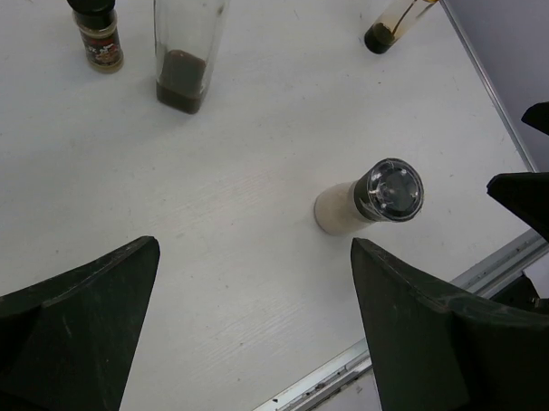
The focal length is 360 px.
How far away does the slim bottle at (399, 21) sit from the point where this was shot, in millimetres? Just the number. 475
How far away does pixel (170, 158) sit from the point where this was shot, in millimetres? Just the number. 413
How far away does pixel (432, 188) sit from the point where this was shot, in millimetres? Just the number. 517
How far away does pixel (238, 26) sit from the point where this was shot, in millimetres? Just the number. 473
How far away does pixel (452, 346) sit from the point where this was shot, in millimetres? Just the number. 69
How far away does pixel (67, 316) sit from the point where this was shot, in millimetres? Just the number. 83
